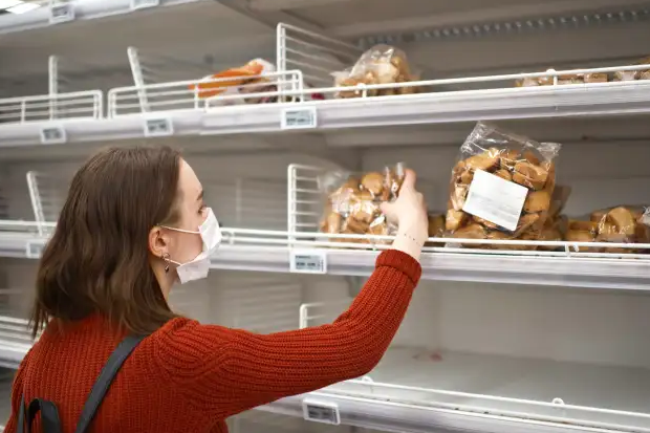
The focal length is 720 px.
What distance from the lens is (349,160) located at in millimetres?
2383

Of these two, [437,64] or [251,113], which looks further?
[437,64]

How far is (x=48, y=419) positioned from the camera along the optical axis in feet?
3.98

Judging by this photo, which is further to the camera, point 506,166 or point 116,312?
point 506,166

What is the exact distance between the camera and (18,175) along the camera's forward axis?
3.30 metres

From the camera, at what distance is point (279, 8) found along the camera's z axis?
2096mm

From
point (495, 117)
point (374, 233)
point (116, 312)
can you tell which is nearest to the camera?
point (116, 312)

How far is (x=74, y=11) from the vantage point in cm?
216

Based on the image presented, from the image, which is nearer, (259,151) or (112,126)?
(112,126)

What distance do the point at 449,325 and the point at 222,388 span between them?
4.07 ft

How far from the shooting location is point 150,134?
6.68ft

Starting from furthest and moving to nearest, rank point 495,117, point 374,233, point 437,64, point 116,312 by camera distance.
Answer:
1. point 437,64
2. point 374,233
3. point 495,117
4. point 116,312

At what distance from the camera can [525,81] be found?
5.69 feet

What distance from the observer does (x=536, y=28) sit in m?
2.11

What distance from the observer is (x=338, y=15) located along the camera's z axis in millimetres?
2209

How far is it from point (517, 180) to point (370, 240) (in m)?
0.42

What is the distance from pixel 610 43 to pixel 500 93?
663mm

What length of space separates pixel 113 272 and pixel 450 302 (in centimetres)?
129

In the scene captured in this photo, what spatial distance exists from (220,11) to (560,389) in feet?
4.64

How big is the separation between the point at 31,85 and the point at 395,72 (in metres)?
2.00

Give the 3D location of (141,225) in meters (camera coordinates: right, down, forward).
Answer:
(-0.33, 0.02, 1.27)

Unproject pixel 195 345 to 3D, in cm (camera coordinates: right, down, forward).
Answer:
(-21, 21, 119)

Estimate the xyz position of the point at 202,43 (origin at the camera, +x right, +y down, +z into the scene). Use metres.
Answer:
(-0.43, -0.61, 2.56)
